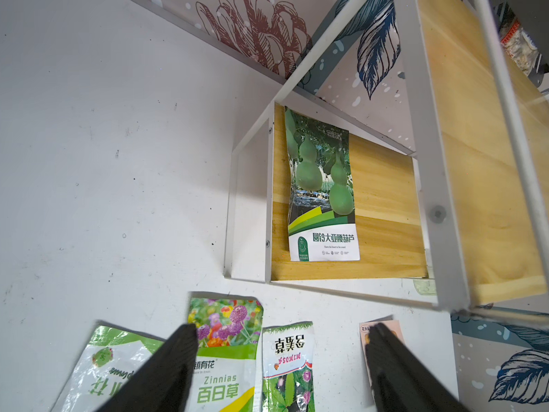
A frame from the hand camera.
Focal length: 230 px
Which is closer: the gourd packet near <320, 192>, point <462, 340>?
The gourd packet near <320, 192>

Need depth of point <230, 217> from the camera. A rough figure will do.
40 centimeters

Find the depth of point <247, 331>. A rough figure will do.
37 centimeters

